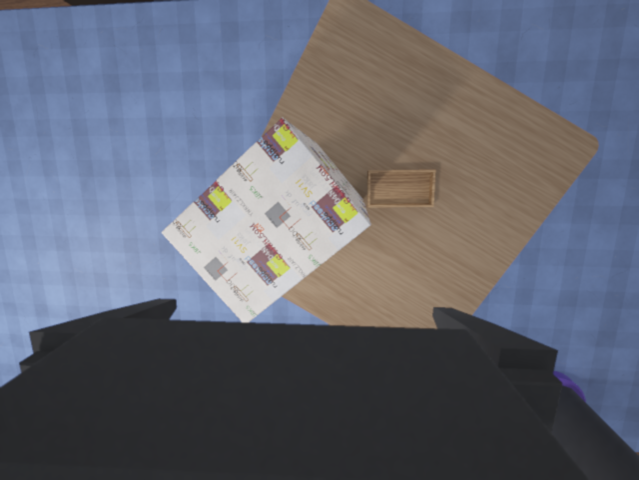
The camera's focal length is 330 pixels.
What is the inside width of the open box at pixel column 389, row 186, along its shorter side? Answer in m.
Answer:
approx. 0.04 meters
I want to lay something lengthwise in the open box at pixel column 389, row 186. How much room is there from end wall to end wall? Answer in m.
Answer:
approx. 0.08 meters
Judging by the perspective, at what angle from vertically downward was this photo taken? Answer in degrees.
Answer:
approx. 13 deg
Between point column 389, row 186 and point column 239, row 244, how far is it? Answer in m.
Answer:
approx. 0.26 meters
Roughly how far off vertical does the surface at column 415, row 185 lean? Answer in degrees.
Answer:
approx. 90 deg
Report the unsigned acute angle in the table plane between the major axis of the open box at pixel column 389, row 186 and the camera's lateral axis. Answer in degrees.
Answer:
approx. 1 deg
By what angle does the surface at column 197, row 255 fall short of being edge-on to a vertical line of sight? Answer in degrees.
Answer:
approx. 90 deg
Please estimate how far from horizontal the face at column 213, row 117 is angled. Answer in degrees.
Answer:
approx. 0 deg
